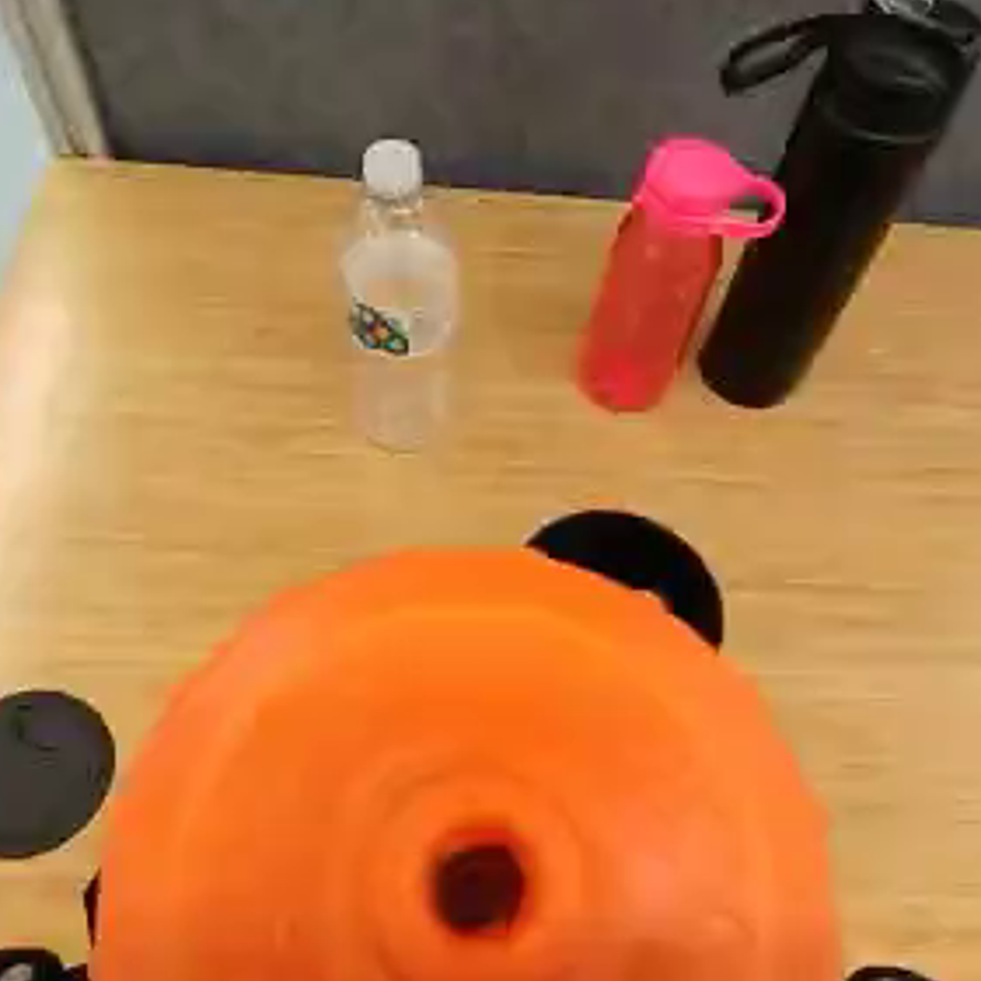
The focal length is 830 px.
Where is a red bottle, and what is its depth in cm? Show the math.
Position in the image: (654, 298)
Edge pixels: (582, 390), (732, 159)
Size in the image = √((732 − 582)² + (390 − 159)²) = 275 px
Actual size ≈ 17.2 cm
Depth = focal length × actual size ÷ size in the image = 830 × 17.2 ÷ 275 = 51.9 cm
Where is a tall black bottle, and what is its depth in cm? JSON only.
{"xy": [832, 211], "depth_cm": 46.1}
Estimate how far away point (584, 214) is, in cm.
69.1
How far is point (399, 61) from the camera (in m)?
0.629
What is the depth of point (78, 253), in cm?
63.8
